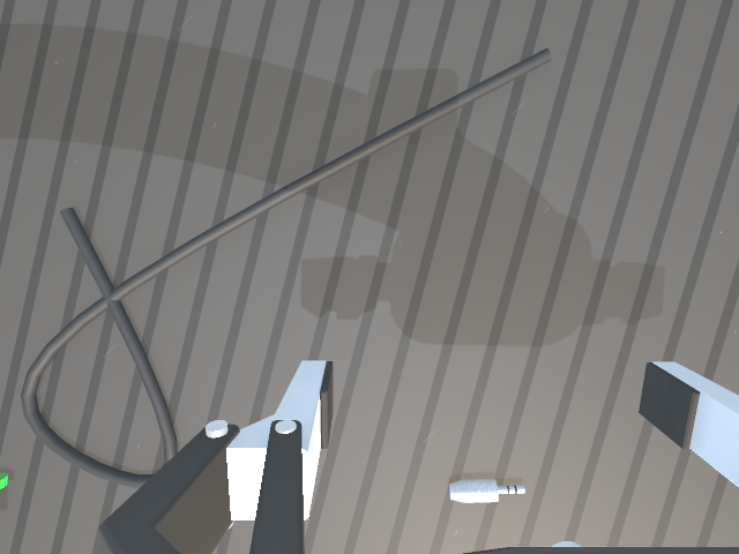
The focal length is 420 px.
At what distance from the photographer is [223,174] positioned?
20.7cm

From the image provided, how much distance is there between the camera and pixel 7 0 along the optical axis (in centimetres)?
20.7

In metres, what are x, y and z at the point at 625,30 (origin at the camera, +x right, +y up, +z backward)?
(0.122, 0.117, -0.199)

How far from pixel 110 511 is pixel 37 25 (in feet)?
0.81

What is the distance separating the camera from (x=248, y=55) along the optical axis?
0.671ft

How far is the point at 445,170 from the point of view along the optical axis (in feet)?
0.67

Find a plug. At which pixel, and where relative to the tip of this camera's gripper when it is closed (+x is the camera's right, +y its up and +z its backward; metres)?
(479, 491), offset (0.014, -0.067, -0.064)

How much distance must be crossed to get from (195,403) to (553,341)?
18.2 cm

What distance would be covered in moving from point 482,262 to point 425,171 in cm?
5.3

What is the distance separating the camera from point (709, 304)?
20.3 cm

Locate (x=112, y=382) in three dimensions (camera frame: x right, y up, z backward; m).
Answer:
(-0.131, -0.054, -0.213)

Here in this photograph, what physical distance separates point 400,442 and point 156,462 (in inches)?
4.94

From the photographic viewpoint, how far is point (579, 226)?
203 mm

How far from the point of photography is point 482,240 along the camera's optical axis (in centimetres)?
20.5

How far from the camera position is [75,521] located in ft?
0.71
